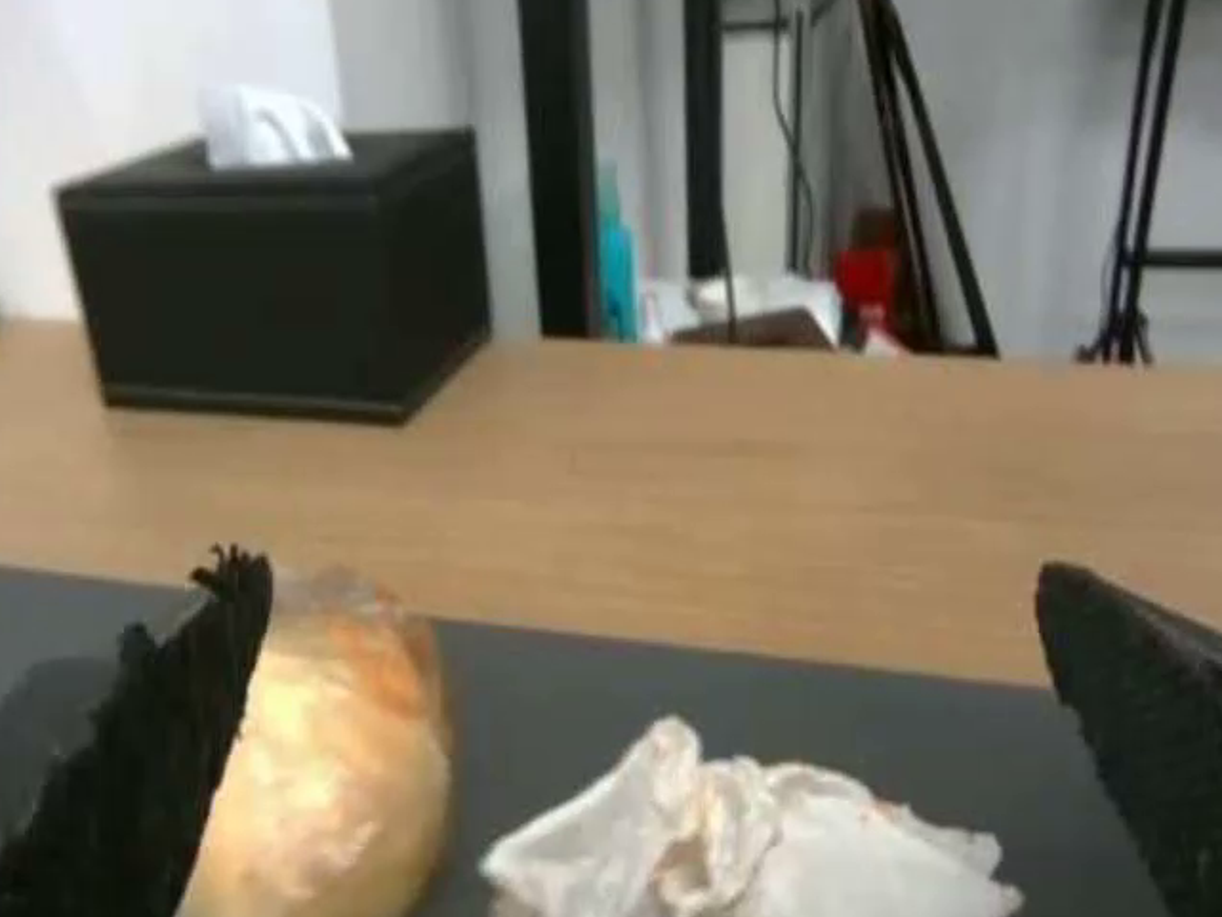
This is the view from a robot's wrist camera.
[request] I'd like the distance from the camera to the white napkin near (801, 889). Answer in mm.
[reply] 214 mm
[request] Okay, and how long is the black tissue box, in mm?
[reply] 232 mm
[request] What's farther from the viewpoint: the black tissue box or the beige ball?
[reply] the black tissue box
